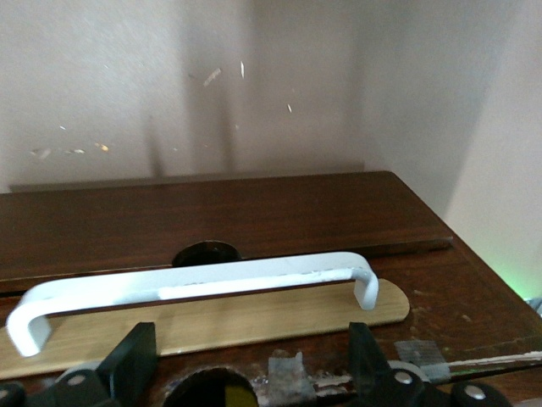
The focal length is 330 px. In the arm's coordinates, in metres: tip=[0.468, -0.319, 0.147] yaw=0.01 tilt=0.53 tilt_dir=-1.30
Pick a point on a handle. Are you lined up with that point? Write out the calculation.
Handle: at (110, 290)
Spot straight below the gripper: (253, 331)
Gap right in the image ≈ -0.059 m
Gap up in the image ≈ 0.038 m
Image right, in the arm's axes = (cos(yaw), sin(yaw)) = (cos(0.01), sin(0.01)) = (1.000, 0.010)
Image up, in the arm's axes = (-sin(yaw), cos(yaw)) = (-0.010, 1.000)
Move = gap right · image right + gap up · image up = -0.059 · (1.000, 0.010) + 0.038 · (-0.010, 1.000) = (-0.059, 0.037) m
Goal = tip + move = (0.468, -0.319) + (-0.059, 0.037) = (0.409, -0.282) m
Distance to move = √((-0.059)² + 0.037²) = 0.070 m
Lined up (within 0.02 m)? 0.070 ≥ 0.02, so no
